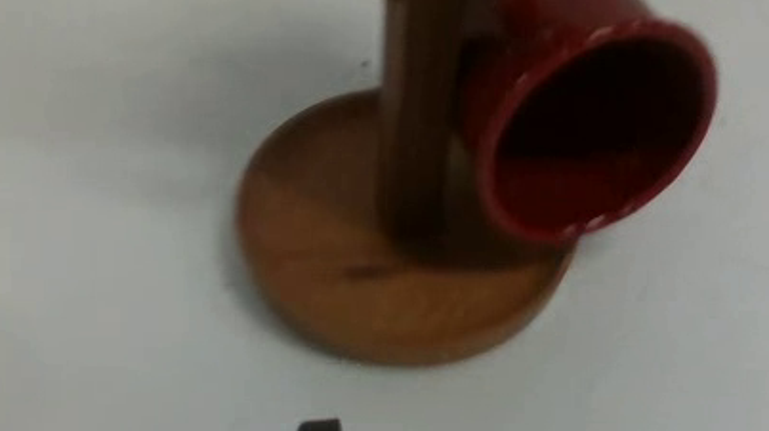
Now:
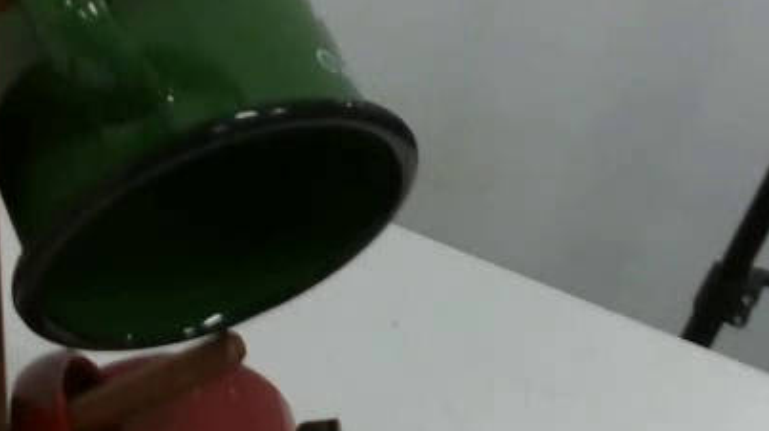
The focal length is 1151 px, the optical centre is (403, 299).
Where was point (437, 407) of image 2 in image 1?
[666, 3]
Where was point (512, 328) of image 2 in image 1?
out of view
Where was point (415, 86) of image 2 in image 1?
out of view
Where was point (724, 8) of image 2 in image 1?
out of view
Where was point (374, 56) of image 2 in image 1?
out of view
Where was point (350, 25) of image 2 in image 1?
out of view
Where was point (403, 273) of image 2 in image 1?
out of view
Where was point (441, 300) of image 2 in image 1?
out of view
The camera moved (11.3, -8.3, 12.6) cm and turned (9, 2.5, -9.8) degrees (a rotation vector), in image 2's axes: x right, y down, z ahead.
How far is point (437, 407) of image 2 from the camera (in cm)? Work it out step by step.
Same point in image 1: (666, 3)
Lens distortion: small
Without the rotation = (666, 3) rotated by (-9, -2.5, 9.8) degrees = (638, 234)
Shift in x = 638 − 437 = 201 px
Pixels from centre = 638 − 403 = 235 px
Depth = (focal length × move right − pixels from centre × move ahead) ÷ shift = (1151 × 11.3 − 235 × 12.6) ÷ 201 = (13006.3 − 2961) ÷ 201 = 10045.3 ÷ 201 = 50.0 cm
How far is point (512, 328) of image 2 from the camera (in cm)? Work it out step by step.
Same point in image 1: out of view, so can't triangulate
Depth by eye ≈ 54.7 cm
